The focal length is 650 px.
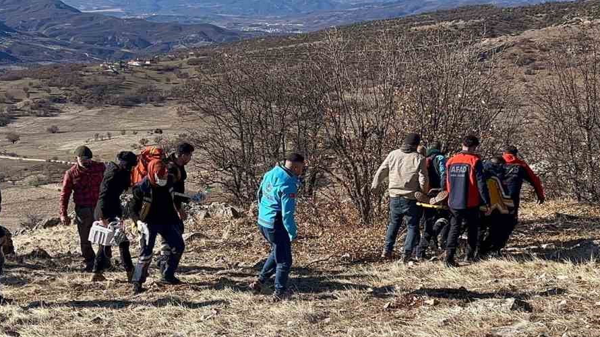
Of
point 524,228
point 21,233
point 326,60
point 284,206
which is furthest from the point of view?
point 21,233

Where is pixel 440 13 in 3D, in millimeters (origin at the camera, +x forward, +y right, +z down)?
(75032, 16607, -18297)

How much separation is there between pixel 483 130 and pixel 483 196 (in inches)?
177

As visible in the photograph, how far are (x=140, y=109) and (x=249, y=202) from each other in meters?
49.4

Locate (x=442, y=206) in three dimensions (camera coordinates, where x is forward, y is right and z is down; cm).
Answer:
(783, 177, 48)

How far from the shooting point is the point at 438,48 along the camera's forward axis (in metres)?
11.4

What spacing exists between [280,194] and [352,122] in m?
5.24

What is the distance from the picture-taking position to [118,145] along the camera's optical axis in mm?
43281

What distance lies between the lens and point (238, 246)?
10.5 metres

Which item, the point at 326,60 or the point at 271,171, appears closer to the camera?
the point at 271,171

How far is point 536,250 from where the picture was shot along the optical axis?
28.0 feet

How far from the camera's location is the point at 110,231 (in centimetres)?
763

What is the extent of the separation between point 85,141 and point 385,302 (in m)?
46.6

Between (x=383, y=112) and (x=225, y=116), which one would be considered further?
(x=225, y=116)

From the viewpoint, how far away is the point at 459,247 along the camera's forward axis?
8.78 m

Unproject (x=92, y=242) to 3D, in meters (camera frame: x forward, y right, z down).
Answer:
(7.80, -2.37, 0.86)

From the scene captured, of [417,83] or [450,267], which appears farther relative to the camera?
[417,83]

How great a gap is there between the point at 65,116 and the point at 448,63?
60747 millimetres

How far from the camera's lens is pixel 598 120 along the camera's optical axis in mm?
12544

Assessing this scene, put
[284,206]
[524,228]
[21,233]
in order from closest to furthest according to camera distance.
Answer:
[284,206] < [524,228] < [21,233]

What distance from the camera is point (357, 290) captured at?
7015 millimetres

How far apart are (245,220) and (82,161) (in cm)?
452

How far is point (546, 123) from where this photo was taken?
527 inches
